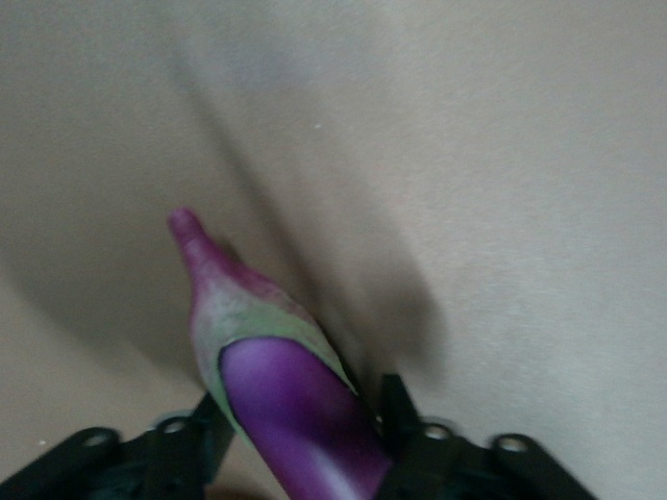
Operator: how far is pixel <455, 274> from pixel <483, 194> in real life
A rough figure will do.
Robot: 3 centimeters
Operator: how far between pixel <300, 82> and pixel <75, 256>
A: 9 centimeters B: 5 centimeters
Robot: A
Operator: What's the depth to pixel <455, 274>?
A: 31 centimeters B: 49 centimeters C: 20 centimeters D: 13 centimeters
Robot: D
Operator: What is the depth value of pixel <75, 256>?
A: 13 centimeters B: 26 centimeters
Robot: A
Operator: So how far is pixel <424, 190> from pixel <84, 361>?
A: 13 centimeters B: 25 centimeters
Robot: A
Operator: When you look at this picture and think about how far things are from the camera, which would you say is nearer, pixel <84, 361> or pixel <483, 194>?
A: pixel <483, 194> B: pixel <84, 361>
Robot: A
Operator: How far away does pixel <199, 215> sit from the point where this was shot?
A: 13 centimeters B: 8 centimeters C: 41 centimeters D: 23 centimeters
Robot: A
